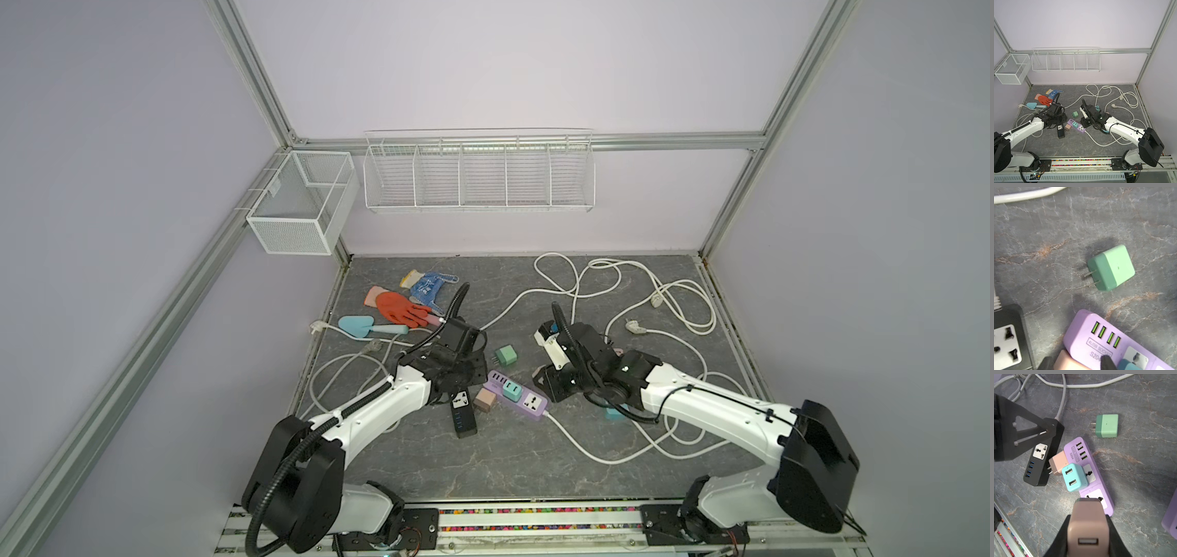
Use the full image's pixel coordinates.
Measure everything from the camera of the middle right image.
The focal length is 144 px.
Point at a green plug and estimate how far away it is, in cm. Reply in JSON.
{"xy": [1110, 268], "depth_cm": 16.7}
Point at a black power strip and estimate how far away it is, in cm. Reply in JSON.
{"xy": [995, 350], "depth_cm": 12.7}
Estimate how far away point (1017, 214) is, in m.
0.166
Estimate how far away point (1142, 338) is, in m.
0.209
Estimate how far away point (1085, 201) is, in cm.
19.1
